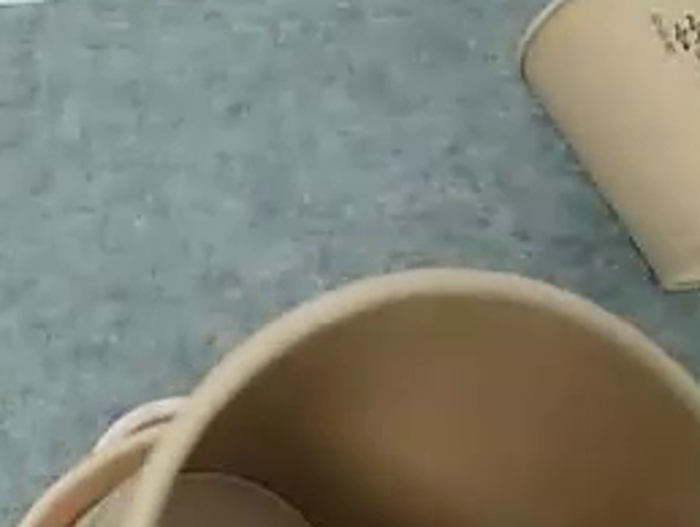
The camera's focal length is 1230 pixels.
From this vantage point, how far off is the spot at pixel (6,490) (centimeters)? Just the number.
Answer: 35.3
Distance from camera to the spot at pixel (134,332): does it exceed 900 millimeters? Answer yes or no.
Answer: no
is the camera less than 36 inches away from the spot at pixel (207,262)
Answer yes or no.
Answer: yes
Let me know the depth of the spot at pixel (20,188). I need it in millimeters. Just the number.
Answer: 406
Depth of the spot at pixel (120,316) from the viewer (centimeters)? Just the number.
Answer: 38.1
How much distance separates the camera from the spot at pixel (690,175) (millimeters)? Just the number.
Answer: 376
